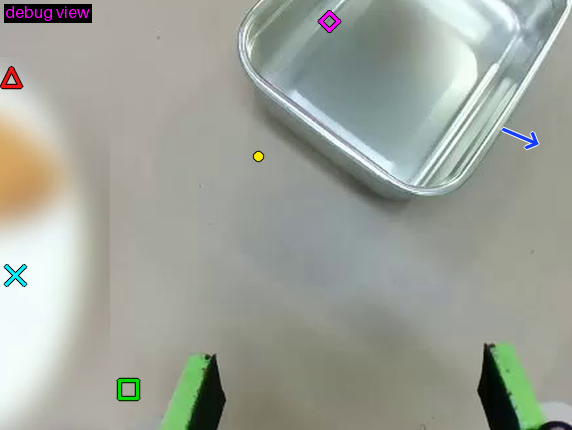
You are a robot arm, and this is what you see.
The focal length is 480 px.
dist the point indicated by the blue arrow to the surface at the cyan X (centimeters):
31.8
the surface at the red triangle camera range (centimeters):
25.8
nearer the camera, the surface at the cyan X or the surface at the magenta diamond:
surface at the cyan X
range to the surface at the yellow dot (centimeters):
25.8
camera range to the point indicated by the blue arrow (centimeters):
26.8
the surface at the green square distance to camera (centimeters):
23.6
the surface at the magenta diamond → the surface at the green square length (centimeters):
23.8
